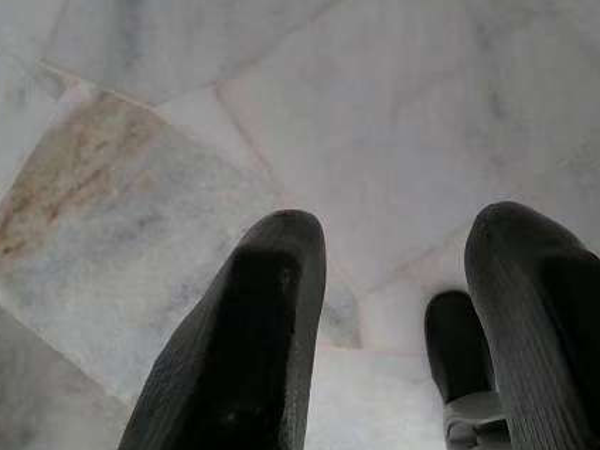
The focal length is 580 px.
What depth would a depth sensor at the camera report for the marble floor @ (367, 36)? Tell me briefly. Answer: I'd estimate 683 mm.
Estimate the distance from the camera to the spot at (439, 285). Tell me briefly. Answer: That's 662 mm.
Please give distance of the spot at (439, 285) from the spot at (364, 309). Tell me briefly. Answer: About 92 mm.
